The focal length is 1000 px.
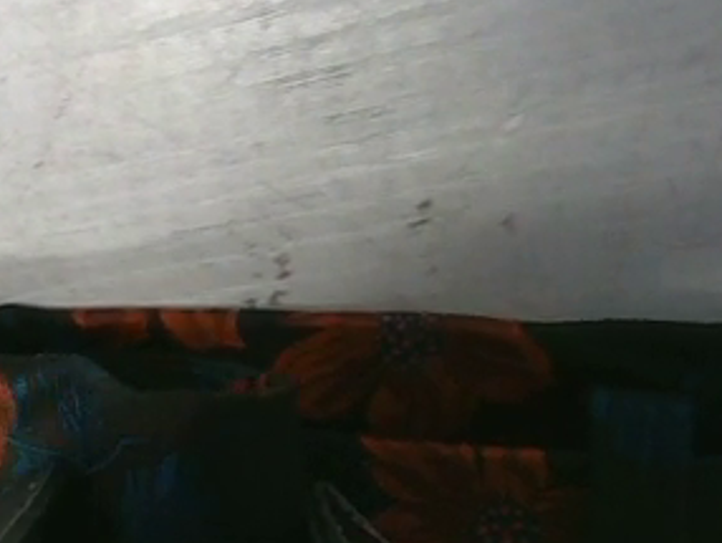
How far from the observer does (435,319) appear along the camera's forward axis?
15.0 cm

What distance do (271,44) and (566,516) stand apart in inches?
3.10

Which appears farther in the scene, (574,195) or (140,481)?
(574,195)

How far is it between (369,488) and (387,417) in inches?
0.43

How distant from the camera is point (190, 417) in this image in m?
0.12

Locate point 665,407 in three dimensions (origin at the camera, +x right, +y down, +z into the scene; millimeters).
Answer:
(40, 18, 137)

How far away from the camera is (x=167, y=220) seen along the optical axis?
157mm

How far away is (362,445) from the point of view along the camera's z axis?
144 millimetres

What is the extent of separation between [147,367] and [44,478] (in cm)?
2.8

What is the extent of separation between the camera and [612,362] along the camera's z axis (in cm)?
14.4

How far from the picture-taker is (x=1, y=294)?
16.6cm

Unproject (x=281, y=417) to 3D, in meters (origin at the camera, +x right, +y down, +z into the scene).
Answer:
(-0.010, 0.019, 0.128)

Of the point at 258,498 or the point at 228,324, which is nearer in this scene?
the point at 258,498

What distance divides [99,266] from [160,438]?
47mm

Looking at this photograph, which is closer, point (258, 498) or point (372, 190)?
point (258, 498)

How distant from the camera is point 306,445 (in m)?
0.14

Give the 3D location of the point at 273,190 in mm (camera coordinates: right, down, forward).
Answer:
(-13, -12, 152)

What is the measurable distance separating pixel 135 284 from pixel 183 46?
39 mm

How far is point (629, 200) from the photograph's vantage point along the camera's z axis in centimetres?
14.4

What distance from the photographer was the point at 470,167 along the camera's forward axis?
146 mm

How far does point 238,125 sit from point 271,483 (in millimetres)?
55
